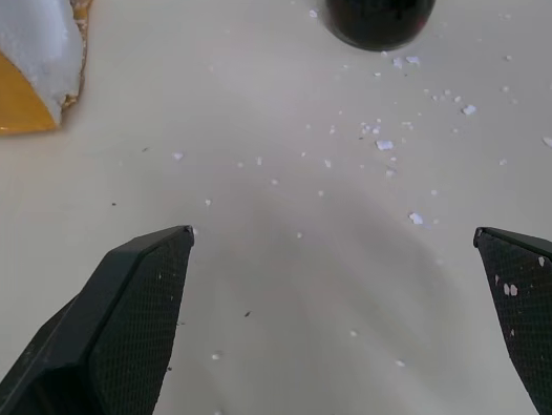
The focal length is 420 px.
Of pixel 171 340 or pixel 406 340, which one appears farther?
pixel 406 340

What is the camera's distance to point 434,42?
0.214 m

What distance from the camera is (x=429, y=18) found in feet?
0.727

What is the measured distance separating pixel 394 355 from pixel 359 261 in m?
0.036

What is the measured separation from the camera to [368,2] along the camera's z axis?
0.625 feet

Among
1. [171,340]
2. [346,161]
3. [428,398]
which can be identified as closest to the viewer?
[171,340]

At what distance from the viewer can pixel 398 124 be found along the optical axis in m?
0.189

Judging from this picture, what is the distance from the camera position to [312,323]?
0.147 meters

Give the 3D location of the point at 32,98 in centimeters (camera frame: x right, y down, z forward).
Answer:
(-10.5, -4.7, 18.3)

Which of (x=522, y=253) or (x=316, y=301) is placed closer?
(x=522, y=253)

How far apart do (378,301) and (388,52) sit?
0.434 feet

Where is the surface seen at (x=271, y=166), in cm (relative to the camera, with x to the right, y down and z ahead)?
(-0.2, -1.7, 17.9)

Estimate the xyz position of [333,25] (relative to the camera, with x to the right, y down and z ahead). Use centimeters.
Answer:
(3.1, -9.8, 22.2)

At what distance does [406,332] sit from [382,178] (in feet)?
0.212

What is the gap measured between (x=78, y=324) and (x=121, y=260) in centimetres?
1.5

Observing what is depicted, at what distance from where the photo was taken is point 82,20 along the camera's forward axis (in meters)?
0.232

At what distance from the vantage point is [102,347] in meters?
0.061

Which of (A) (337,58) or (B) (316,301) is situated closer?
(B) (316,301)

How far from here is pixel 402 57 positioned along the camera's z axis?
0.688 ft

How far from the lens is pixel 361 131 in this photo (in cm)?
18.7

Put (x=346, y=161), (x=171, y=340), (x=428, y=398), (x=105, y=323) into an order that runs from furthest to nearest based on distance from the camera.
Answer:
(x=346, y=161) > (x=428, y=398) > (x=171, y=340) > (x=105, y=323)

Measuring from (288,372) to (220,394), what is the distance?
23mm
